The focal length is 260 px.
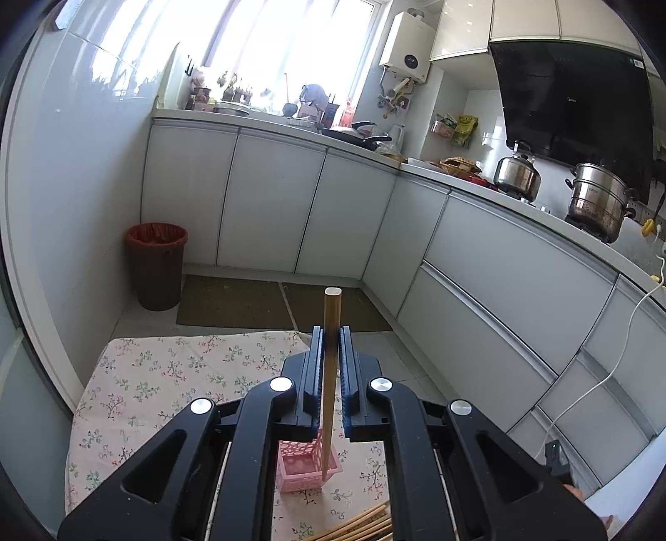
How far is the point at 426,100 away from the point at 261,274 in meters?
1.536

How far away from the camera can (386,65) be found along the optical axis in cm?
125.8

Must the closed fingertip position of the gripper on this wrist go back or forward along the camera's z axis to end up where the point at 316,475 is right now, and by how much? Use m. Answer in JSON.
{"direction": "forward", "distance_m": 0.107}

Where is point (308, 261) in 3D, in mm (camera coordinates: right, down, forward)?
(-128, -54, 1310)

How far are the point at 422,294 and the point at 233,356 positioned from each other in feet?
2.624

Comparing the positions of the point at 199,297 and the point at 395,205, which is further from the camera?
the point at 395,205

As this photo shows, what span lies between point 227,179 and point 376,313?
38.57 inches

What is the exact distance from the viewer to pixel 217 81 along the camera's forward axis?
112.9 centimetres

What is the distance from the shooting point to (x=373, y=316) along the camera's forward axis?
1300 millimetres

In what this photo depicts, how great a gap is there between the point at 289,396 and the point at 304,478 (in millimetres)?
271

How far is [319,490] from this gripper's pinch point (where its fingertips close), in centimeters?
33.7

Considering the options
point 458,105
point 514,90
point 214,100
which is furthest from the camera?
point 458,105

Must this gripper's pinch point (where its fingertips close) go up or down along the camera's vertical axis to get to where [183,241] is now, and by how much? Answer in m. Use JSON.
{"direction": "up", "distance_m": 0.145}

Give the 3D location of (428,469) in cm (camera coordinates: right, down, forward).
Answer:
(2.1, 4.4, 4.2)

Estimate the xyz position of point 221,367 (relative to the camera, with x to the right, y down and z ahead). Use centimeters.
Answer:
(-22.1, 18.9, 44.9)

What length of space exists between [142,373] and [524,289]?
3.190 ft

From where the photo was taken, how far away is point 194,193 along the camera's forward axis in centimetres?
93.9

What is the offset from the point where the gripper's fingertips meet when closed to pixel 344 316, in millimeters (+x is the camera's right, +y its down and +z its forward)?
(54, 181, 1099)

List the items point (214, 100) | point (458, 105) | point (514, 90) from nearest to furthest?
point (514, 90) → point (214, 100) → point (458, 105)

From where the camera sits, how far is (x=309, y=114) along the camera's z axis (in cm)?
135.1

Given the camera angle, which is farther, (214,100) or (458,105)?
(458,105)

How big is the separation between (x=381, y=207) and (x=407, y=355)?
743 millimetres

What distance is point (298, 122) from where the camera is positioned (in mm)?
1341

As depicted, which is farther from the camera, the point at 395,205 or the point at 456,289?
the point at 395,205

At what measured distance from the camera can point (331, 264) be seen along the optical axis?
1360mm

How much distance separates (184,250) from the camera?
1.046 meters

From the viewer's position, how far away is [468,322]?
794 millimetres
